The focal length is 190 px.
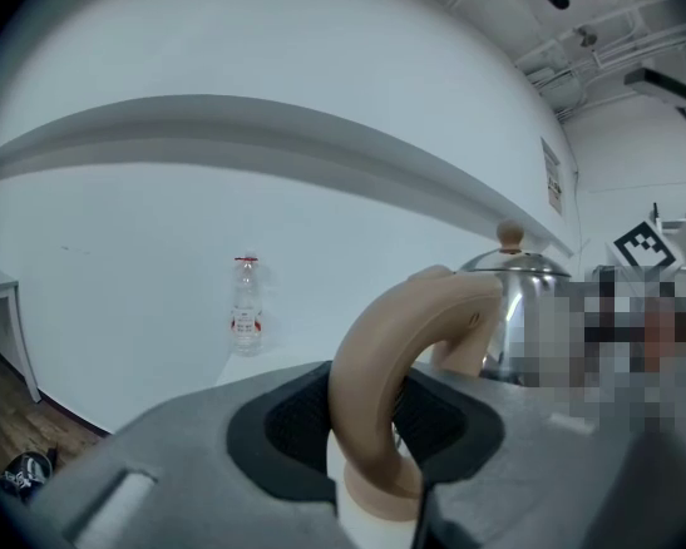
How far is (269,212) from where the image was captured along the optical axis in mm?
551

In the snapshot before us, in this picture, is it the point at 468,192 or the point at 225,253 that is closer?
the point at 225,253

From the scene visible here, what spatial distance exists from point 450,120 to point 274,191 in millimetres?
667

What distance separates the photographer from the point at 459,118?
0.513m

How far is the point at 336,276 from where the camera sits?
0.625 m

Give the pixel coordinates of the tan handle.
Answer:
[383,344]

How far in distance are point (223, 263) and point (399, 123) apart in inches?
26.54

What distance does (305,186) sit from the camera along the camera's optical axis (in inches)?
22.38

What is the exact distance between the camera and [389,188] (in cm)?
63.7

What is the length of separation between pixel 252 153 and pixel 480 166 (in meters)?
0.813

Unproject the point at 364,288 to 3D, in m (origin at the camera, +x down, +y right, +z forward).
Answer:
(0.050, 0.074, 0.653)

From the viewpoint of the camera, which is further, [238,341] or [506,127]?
[506,127]

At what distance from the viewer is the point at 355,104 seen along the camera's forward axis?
0.423 m

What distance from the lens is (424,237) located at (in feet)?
2.277

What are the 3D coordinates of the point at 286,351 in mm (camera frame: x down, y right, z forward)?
(247, -184, 579)

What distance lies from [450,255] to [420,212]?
0.774 ft

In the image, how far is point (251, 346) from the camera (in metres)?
0.517

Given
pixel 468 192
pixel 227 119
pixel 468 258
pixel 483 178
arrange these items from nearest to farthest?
1. pixel 227 119
2. pixel 483 178
3. pixel 468 192
4. pixel 468 258
